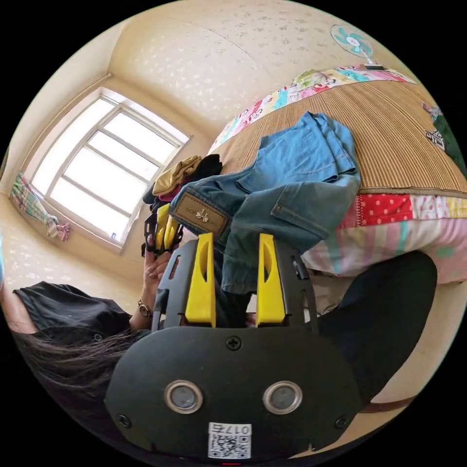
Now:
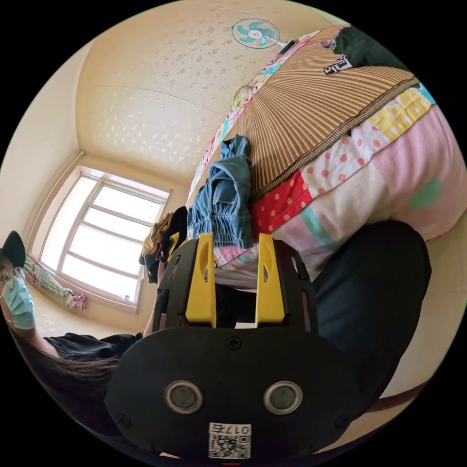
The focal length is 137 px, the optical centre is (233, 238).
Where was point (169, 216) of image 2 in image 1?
[196, 159]
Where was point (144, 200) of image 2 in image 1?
[160, 137]
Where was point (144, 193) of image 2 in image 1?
[162, 131]
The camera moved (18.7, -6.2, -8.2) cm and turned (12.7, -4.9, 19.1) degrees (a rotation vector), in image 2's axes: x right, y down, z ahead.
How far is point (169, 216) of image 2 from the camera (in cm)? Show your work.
Match in image 1: (196, 159)
Lens distortion: too large to triangulate
Depth by eye ≈ 90.8 cm
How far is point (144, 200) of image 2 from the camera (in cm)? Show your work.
Match in image 1: (160, 137)
Lens distortion: too large to triangulate
Depth by eye ≈ 211.3 cm
